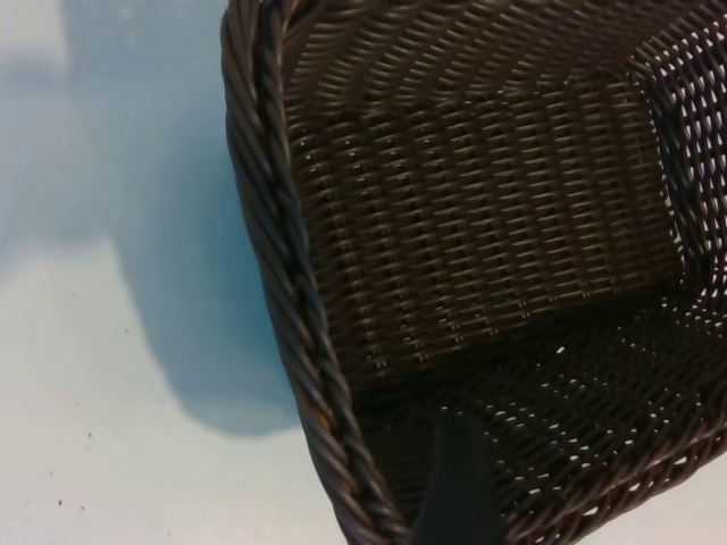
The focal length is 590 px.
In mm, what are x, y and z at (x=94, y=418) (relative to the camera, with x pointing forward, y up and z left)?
(174, -47, 81)

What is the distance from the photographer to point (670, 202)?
0.260 m

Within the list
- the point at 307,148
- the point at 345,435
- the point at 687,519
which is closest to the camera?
the point at 345,435

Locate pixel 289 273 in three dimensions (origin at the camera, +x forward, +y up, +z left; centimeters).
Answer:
(13.3, -0.4, 1.8)

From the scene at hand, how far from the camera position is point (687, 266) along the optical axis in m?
0.260

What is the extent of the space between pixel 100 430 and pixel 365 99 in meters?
0.134

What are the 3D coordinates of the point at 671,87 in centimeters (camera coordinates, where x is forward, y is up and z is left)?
(24.8, 7.1, -12.6)

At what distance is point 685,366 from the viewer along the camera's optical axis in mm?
212

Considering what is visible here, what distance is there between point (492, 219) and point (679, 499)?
0.187m

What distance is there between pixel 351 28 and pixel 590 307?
0.146 metres

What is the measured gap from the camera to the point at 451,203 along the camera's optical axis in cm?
21.6

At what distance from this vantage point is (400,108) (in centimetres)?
21.0

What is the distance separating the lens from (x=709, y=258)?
9.96 inches

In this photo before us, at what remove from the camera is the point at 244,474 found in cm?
19.4

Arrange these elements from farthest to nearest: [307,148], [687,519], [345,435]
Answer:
[687,519], [307,148], [345,435]

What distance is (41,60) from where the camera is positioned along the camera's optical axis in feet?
0.556

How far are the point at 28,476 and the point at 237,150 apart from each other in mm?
112

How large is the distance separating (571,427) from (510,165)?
98mm

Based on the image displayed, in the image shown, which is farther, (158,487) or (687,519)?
(687,519)

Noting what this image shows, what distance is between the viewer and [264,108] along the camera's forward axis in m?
0.132

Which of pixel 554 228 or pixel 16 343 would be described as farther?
pixel 554 228

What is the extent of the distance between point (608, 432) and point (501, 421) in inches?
1.28
